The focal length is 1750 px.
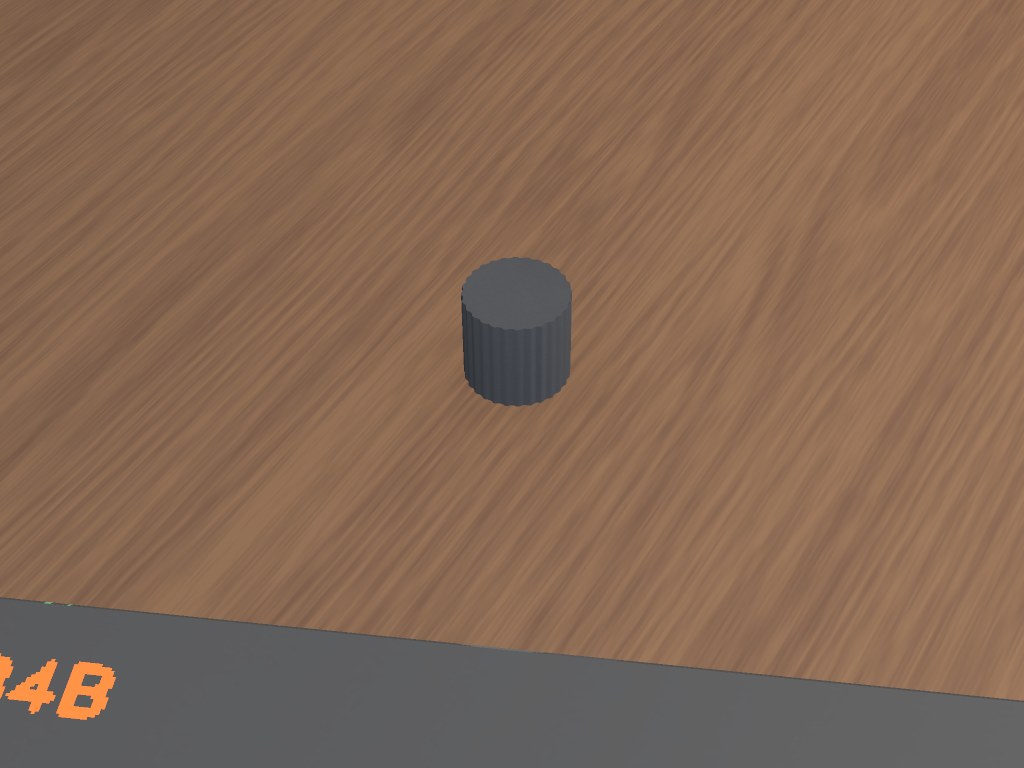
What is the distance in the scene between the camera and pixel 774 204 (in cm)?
48.1

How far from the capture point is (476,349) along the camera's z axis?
418 mm

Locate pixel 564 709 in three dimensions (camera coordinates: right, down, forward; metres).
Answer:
(0.005, 0.031, 0.168)

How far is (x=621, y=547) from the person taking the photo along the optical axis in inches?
15.50

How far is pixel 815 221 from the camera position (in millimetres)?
475

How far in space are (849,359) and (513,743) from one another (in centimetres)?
28.7

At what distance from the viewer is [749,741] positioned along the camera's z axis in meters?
0.165

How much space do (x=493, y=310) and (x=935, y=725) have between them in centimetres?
25.6

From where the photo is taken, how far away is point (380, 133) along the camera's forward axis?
1.659ft

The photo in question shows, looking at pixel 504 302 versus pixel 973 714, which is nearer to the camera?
pixel 973 714

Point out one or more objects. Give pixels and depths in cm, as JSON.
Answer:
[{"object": "cap", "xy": [516, 331], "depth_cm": 40.8}]

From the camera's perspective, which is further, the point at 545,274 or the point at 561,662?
the point at 545,274

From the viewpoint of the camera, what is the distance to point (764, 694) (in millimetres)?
169

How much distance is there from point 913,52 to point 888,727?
0.400 metres

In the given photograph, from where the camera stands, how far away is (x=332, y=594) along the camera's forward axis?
38.5 cm

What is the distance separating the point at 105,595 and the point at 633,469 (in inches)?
4.85

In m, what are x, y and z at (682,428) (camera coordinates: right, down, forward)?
(0.041, 0.011, 0.420)

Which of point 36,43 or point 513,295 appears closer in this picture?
point 513,295
